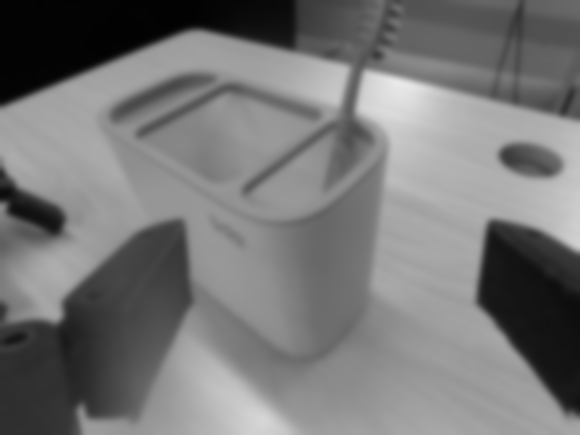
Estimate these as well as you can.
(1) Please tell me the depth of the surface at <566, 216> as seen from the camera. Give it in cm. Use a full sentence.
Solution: Along the camera's viewing axis, the surface at <566, 216> is 28.0 centimetres out.
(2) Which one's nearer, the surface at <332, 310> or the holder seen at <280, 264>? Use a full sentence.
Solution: Of the two, the surface at <332, 310> and the holder seen at <280, 264>, the one nearest the camera is the holder seen at <280, 264>.
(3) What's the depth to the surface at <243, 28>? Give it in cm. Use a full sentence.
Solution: The surface at <243, 28> sits 140.5 centimetres from the camera.
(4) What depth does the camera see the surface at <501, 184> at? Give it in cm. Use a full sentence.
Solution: In this image, the depth of the surface at <501, 184> is roughly 31.1 centimetres.
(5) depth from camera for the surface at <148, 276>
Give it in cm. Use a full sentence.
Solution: The distance between the lens and the surface at <148, 276> is 7.5 centimetres.
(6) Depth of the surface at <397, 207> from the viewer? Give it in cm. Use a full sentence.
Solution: The surface at <397, 207> is at a depth of 30.2 centimetres.
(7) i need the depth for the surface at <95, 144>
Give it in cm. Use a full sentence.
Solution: Relative to the camera, the surface at <95, 144> sits at a depth of 41.4 centimetres.
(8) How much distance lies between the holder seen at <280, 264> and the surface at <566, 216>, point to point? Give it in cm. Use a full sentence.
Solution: The segment joining the holder seen at <280, 264> and the surface at <566, 216> has a length of 24.1 centimetres.
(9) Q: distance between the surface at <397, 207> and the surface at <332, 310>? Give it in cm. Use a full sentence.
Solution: The real-world distance between the surface at <397, 207> and the surface at <332, 310> is approximately 13.5 centimetres.
